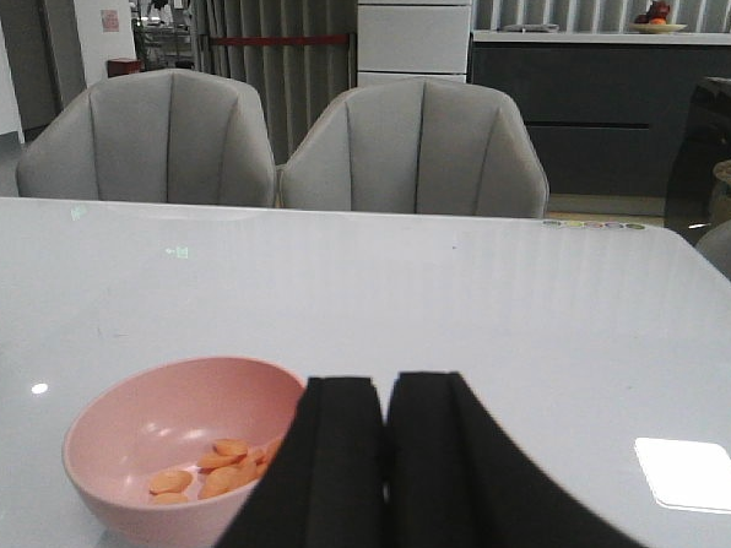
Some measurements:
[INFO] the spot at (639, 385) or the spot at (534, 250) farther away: spot at (534, 250)
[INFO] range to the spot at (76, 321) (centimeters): 57.4
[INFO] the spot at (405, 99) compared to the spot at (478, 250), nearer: spot at (478, 250)
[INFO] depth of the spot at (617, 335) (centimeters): 55.7
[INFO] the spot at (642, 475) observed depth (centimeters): 38.8
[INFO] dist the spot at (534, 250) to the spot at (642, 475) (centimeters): 40.0
